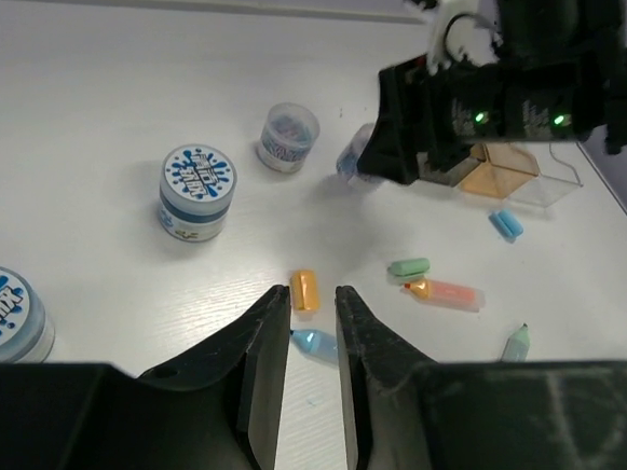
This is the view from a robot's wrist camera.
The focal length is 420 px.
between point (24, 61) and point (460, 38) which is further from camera point (24, 61)
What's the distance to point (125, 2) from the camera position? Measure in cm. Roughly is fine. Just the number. 54
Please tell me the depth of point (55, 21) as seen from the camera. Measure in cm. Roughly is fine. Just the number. 49
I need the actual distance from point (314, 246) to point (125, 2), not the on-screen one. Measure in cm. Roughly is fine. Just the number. 40
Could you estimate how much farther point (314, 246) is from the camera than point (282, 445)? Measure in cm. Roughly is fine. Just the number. 10
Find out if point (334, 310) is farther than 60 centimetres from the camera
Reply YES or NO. NO.
